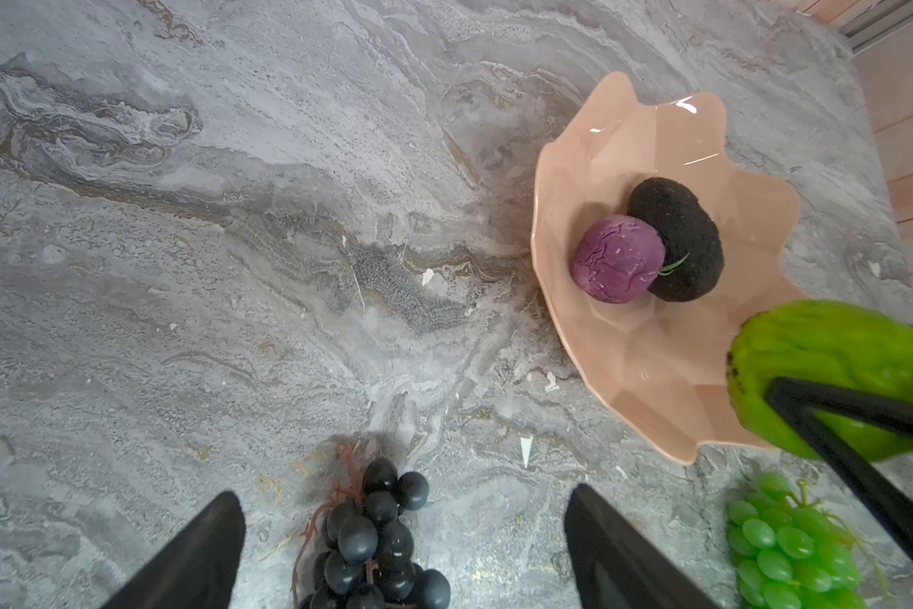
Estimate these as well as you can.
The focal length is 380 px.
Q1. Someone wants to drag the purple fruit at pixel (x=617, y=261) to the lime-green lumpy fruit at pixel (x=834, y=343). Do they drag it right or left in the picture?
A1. right

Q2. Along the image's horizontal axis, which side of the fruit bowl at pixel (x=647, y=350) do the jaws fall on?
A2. left

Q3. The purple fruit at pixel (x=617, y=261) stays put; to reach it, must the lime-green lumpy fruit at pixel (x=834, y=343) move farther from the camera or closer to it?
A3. farther

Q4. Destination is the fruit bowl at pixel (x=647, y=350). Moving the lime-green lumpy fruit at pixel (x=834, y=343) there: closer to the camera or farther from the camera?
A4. farther

